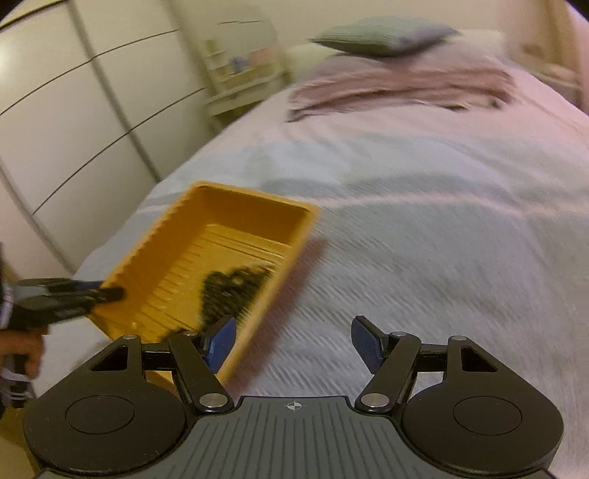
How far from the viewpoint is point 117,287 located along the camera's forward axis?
0.962 ft

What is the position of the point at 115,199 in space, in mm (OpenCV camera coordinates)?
(-1120, -345, 1426)

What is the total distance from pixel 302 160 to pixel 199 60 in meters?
2.019

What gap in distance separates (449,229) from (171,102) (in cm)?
208.6

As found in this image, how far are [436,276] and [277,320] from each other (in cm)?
17.6

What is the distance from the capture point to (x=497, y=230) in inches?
10.21

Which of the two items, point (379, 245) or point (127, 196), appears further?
point (127, 196)

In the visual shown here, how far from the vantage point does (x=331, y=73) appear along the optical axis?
0.728 metres

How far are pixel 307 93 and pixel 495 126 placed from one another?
22.75 inches

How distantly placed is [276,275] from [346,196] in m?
0.200

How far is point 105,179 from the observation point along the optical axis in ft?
4.399

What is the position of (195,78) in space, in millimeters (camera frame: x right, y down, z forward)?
(-820, -1467, 1824)

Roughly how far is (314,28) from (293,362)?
2054 mm

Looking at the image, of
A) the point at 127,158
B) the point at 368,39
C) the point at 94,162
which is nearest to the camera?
the point at 368,39

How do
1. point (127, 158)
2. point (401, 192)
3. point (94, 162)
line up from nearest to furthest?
1. point (401, 192)
2. point (94, 162)
3. point (127, 158)

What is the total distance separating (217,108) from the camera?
5.955 feet

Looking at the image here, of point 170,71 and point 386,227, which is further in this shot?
point 170,71

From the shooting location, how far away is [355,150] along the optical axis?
52.7 cm

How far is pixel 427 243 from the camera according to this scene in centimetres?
28.7

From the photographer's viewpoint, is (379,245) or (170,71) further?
(170,71)

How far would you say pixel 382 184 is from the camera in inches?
15.76

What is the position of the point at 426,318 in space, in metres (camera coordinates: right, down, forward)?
(0.125, 0.060, 0.233)

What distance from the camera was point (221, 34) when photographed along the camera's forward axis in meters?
1.584
